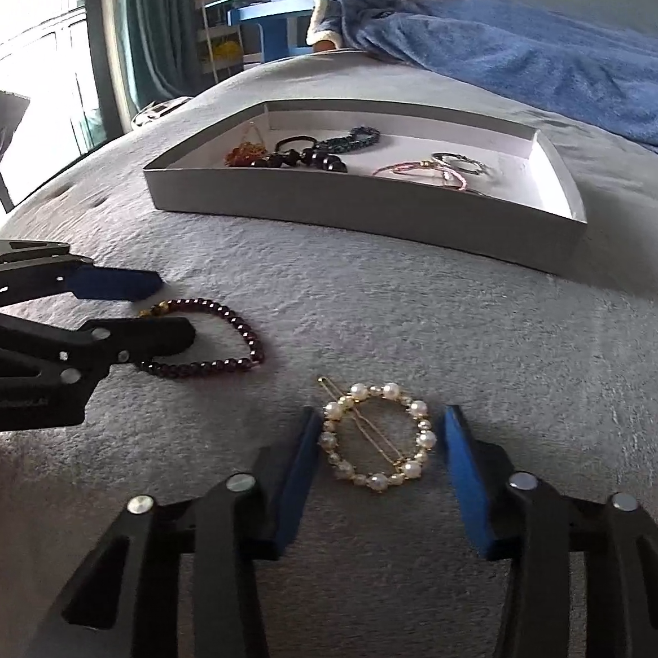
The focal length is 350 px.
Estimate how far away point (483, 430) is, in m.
0.118
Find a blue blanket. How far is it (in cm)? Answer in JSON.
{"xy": [463, 48], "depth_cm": 67.1}
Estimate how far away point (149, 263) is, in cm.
17.6
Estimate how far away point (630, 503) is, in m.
0.061
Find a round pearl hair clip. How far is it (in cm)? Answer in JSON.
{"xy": [406, 468], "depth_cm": 10.5}
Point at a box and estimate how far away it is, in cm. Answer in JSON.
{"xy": [525, 216], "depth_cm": 15.7}
